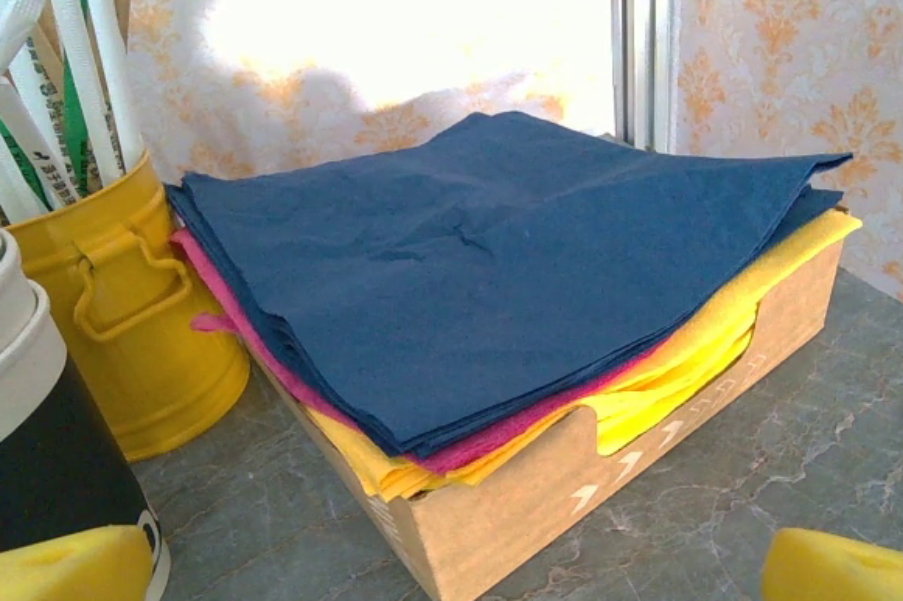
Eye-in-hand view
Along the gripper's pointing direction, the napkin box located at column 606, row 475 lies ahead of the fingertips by 9 centimetres.
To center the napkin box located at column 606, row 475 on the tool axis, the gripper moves 5 centimetres right and 6 centimetres down.
